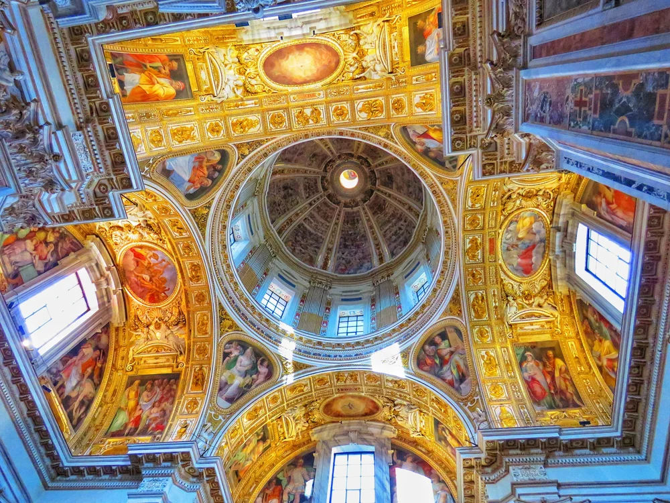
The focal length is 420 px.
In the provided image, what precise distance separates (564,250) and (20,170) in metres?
14.9

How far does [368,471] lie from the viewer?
15242 mm

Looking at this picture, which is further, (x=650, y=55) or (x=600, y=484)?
(x=600, y=484)

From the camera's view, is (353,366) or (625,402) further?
(353,366)

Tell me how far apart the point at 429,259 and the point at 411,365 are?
5.47 m

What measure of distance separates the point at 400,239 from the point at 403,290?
416cm

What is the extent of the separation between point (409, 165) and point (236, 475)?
40.4 ft

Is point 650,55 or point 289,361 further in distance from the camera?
point 289,361

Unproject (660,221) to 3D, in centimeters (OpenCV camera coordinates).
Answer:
(719, -66, 923)

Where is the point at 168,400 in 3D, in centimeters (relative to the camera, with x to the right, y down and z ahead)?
(-579, 516, 1456)

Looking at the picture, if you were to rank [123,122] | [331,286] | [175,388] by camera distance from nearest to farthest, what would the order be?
[123,122] → [175,388] → [331,286]

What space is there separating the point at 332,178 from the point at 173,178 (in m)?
12.3

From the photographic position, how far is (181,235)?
14.6 m

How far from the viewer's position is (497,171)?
407 inches

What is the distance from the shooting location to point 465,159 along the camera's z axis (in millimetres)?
13055

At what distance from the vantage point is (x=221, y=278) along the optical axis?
610 inches

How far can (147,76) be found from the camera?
36.0 ft

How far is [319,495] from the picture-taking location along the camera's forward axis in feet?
47.2

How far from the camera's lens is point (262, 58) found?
11.5 meters

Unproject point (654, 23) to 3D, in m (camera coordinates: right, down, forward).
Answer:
(3.13, -2.23, 4.11)

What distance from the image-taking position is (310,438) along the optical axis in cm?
1661

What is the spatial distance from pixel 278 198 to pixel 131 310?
382 inches

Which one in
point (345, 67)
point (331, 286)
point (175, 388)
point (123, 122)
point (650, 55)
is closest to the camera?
point (650, 55)
